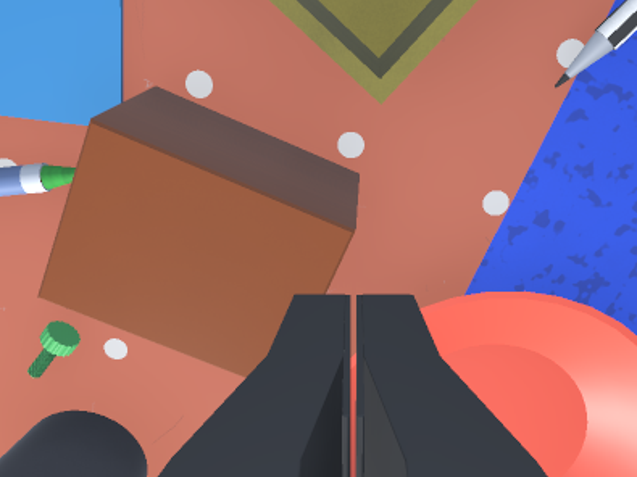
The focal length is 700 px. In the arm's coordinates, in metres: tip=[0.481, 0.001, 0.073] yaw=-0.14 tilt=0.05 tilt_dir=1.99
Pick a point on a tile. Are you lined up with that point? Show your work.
Tile: at (18, 8)
Going straight down, the gripper lands at: (365, 133)
Offset right in the picture ≈ -0.121 m
Offset up in the picture ≈ 0.044 m
Picture right, in the arm's axes = (cos(yaw), sin(yaw)) = (cos(-0.14), sin(-0.14)) = (0.990, -0.140)
Picture up, in the arm's axes = (-sin(yaw), cos(yaw)) = (0.140, 0.990)
Move = offset right × picture right + offset up × picture up = -0.121 × (0.990, -0.140) + 0.044 × (0.140, 0.990) = (-0.114, 0.060) m
Target = tip + move = (0.481, 0.001) + (-0.114, 0.060) = (0.367, 0.061) m
Distance to move = √((-0.114)² + 0.060²) = 0.129 m
Lined up (within 0.02 m)? 0.129 ≥ 0.02, so no
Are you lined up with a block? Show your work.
Block: at (197, 229)
Going straight down, the gripper lands at: (365, 133)
Offset right in the picture ≈ -0.048 m
Offset up in the picture ≈ -0.015 m
Picture right, in the arm's axes = (cos(yaw), sin(yaw)) = (cos(-0.14), sin(-0.14)) = (0.990, -0.140)
Picture up, in the arm's axes = (-sin(yaw), cos(yaw)) = (0.140, 0.990)
Move = offset right × picture right + offset up × picture up = -0.048 × (0.990, -0.140) + (-0.015) × (0.140, 0.990) = (-0.050, -0.008) m
Target = tip + move = (0.481, 0.001) + (-0.050, -0.008) = (0.431, -0.007) m
Distance to move = √((-0.050)² + (-0.008)²) = 0.051 m
Lined up (within 0.02 m)? 0.051 ≥ 0.02, so no
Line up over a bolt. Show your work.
Bolt: at (55, 344)
Going straight down, the gripper lands at: (365, 133)
Offset right in the picture ≈ -0.122 m
Offset up in the picture ≈ -0.082 m
Picture right, in the arm's axes = (cos(yaw), sin(yaw)) = (cos(-0.14), sin(-0.14)) = (0.990, -0.140)
Picture up, in the arm's axes = (-sin(yaw), cos(yaw)) = (0.140, 0.990)
Move = offset right × picture right + offset up × picture up = -0.122 × (0.990, -0.140) + (-0.082) × (0.140, 0.990) = (-0.132, -0.064) m
Target = tip + move = (0.481, 0.001) + (-0.132, -0.064) = (0.349, -0.063) m
Distance to move = √((-0.132)² + (-0.064)²) = 0.147 m
Lined up already (within 0.02 m)? 0.147 ≥ 0.02, so no
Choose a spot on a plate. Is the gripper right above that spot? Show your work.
Plate: at (565, 403)
Going straight down, the gripper lands at: (365, 133)
Offset right in the picture ≈ 0.084 m
Offset up in the picture ≈ -0.111 m
Picture right, in the arm's axes = (cos(yaw), sin(yaw)) = (cos(-0.14), sin(-0.14)) = (0.990, -0.140)
Picture up, in the arm's axes = (-sin(yaw), cos(yaw)) = (0.140, 0.990)
Move = offset right × picture right + offset up × picture up = 0.084 × (0.990, -0.140) + (-0.111) × (0.140, 0.990) = (0.068, -0.122) m
Target = tip + move = (0.481, 0.001) + (0.068, -0.122) = (0.549, -0.121) m
Distance to move = √(0.068² + (-0.122)²) = 0.140 m
Lined up (within 0.02 m)? 0.140 ≥ 0.02, so no
